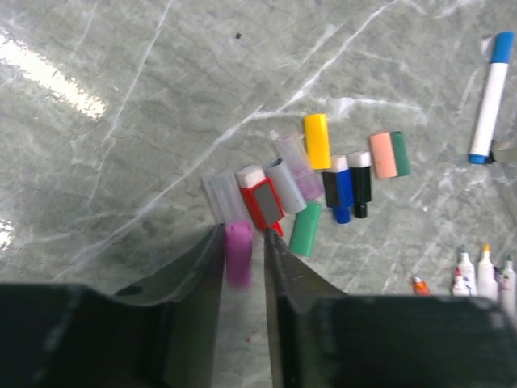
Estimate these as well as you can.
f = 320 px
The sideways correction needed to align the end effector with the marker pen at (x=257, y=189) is 0.6 cm to the right.
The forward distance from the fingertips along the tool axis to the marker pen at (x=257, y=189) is 2.0 cm.
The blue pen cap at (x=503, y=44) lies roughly 30.2 cm from the fingertips.
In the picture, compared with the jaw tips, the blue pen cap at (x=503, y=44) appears higher.
